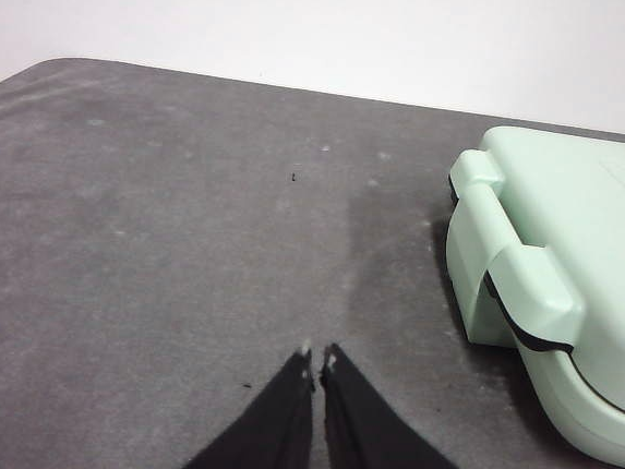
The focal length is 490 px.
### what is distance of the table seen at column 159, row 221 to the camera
The camera is 37.2 cm from the table seen at column 159, row 221.

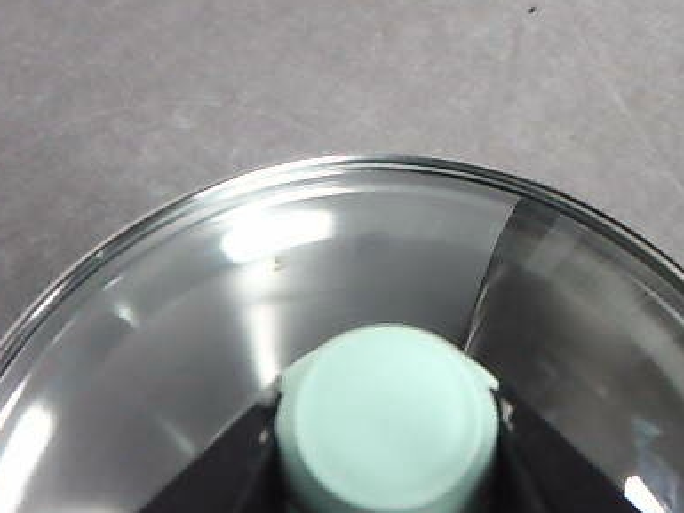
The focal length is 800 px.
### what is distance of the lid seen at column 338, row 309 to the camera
The camera is 18.1 cm from the lid seen at column 338, row 309.

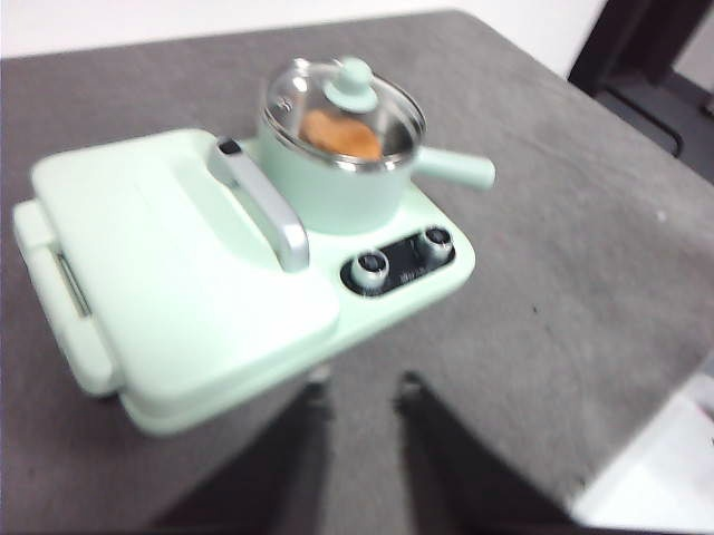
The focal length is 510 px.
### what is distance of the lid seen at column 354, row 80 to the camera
The camera is 44.1 cm from the lid seen at column 354, row 80.

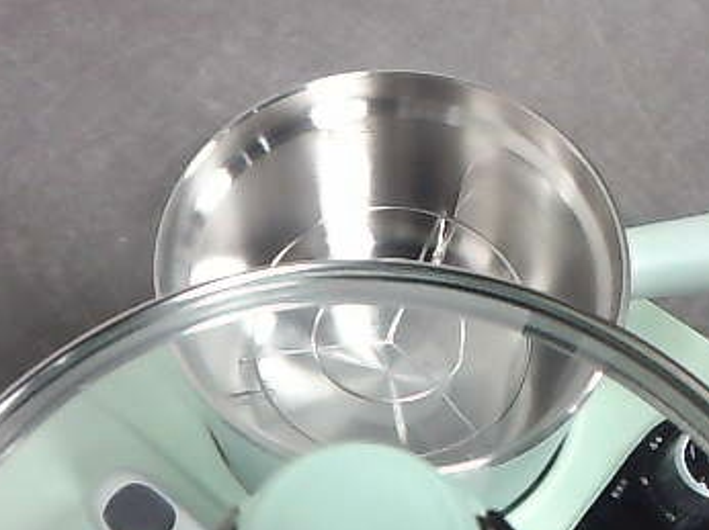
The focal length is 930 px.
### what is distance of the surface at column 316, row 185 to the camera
The camera is 35.2 cm from the surface at column 316, row 185.

